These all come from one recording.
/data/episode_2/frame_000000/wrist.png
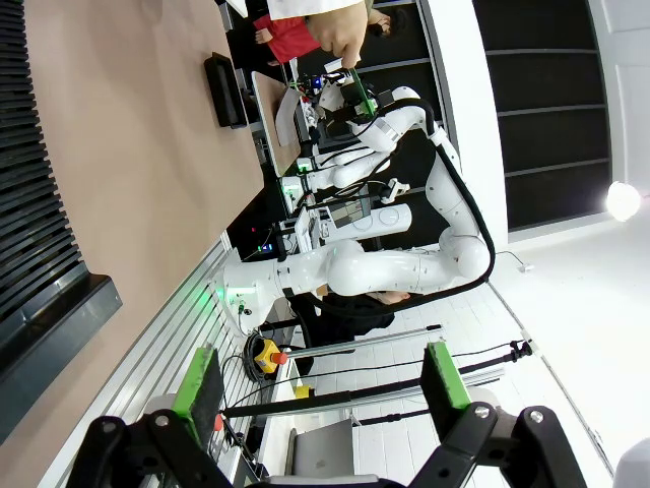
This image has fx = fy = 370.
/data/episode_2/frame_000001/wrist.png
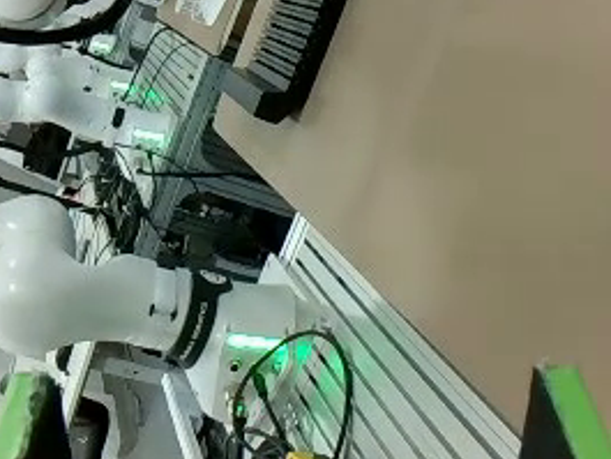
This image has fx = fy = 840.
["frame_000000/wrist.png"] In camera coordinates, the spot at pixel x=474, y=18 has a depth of 3.63m.
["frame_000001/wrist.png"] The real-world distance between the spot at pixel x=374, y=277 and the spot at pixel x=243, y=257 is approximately 2.03m.
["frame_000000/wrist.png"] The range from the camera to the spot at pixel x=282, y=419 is 1.10m.
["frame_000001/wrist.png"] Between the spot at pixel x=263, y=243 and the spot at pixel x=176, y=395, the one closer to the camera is the spot at pixel x=176, y=395.
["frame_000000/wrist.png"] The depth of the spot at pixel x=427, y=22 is 3.83m.
